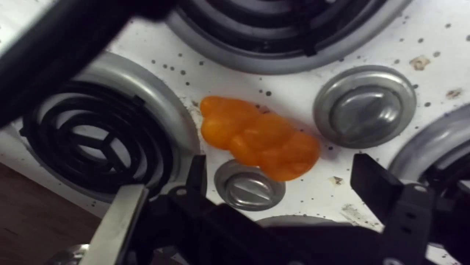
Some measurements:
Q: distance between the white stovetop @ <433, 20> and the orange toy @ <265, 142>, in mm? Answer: That's roughly 100 mm.
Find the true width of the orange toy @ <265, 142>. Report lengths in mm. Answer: 35 mm or so.
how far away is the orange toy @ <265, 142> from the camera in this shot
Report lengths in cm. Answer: 15.5 cm or so.
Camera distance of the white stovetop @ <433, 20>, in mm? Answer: Depth: 127 mm.
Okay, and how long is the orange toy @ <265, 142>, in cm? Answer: It comes to about 7.6 cm.
